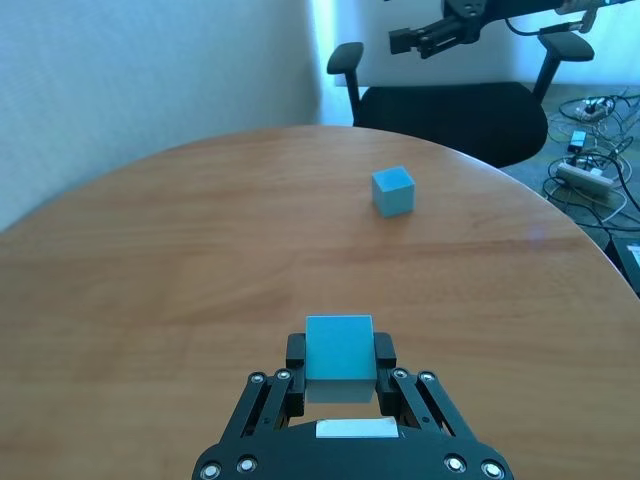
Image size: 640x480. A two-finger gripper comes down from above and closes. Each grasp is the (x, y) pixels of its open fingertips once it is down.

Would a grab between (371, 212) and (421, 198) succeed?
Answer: Yes

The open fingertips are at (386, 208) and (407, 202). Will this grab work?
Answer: No

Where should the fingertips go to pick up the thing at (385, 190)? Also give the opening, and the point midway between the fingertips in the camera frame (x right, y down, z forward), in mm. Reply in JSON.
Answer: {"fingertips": [[365, 206], [419, 192]], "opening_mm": 53, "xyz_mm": [71, -41, 363]}

